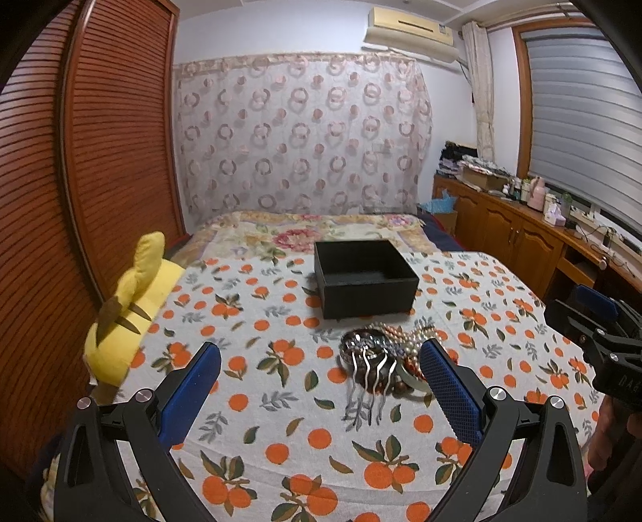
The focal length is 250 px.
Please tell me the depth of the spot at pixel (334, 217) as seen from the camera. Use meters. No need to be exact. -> 1.49
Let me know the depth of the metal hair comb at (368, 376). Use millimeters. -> 234
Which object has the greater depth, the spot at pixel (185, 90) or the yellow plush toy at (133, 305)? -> spot at pixel (185, 90)
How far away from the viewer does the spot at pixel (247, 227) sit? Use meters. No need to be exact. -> 1.32
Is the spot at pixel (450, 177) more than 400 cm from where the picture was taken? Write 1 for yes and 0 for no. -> 0
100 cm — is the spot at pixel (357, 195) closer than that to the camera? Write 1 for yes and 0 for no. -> 0
